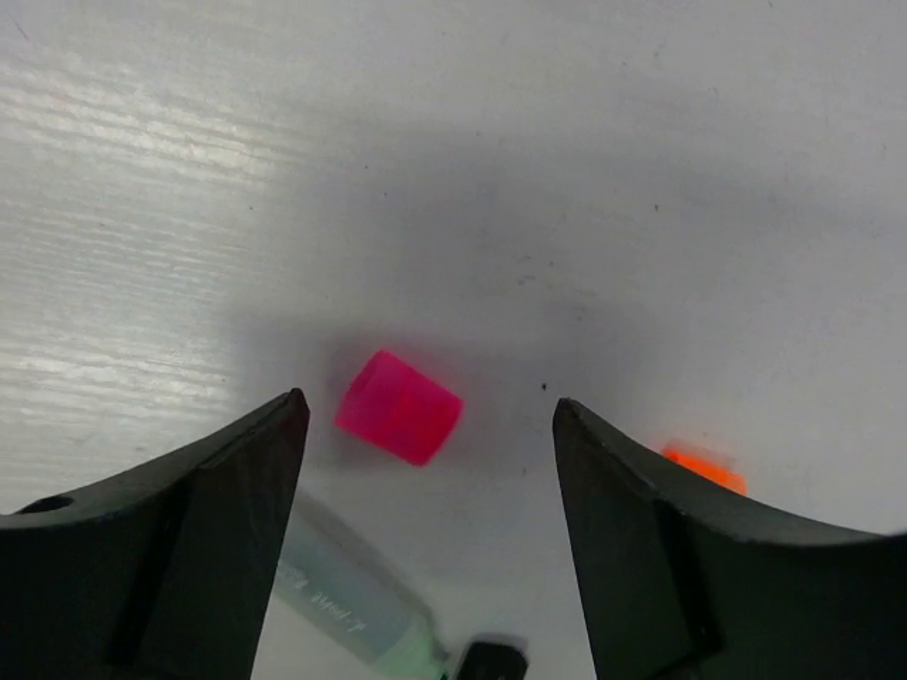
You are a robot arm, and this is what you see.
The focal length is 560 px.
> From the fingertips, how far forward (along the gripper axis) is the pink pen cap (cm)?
around 0.6 centimetres
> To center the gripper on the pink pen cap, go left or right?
left
